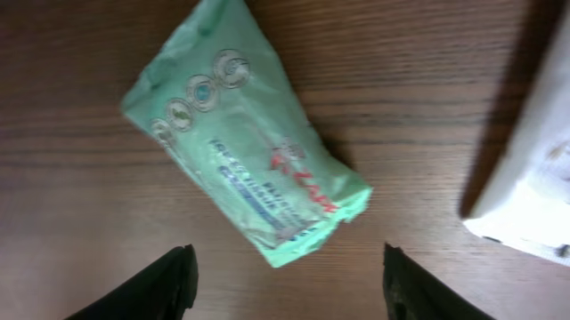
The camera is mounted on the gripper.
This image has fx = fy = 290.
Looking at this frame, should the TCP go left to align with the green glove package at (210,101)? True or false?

true

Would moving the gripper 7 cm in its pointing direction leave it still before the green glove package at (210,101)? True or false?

false

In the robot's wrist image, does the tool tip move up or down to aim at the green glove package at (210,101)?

up

